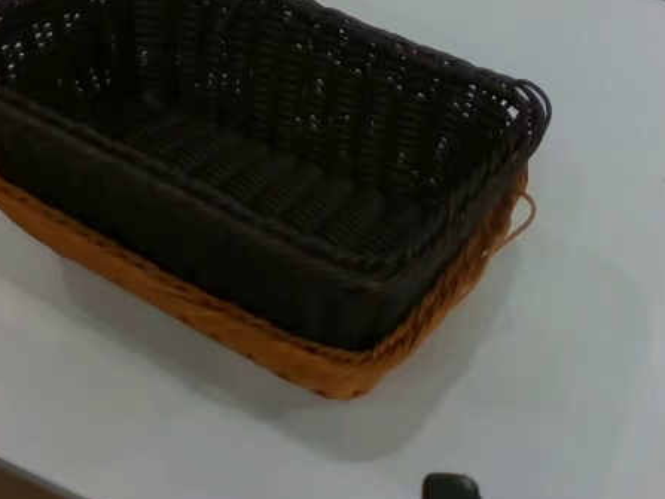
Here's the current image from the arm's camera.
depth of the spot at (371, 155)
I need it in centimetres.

roughly 57.8cm

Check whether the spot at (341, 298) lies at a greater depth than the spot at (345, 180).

no

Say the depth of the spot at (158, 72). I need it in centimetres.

roughly 62.8cm

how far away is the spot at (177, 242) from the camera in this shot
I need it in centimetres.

roughly 45.1cm

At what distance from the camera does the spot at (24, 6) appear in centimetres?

roughly 53.9cm

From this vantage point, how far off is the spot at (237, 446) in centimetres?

roughly 49.5cm

